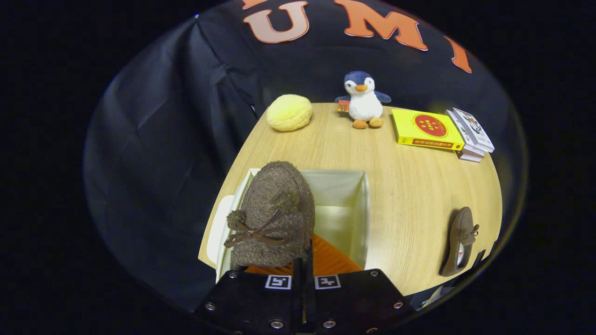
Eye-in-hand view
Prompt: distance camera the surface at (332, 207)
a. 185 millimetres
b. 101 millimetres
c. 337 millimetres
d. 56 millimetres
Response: c

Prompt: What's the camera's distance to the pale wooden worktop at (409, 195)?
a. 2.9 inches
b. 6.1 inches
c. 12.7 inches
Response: c

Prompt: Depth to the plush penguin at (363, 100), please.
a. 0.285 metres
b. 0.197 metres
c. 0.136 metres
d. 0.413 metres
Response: d

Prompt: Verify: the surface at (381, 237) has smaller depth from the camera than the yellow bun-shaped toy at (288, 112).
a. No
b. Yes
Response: b

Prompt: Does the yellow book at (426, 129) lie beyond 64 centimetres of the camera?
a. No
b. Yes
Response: a

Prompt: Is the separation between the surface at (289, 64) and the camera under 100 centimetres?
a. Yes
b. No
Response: a

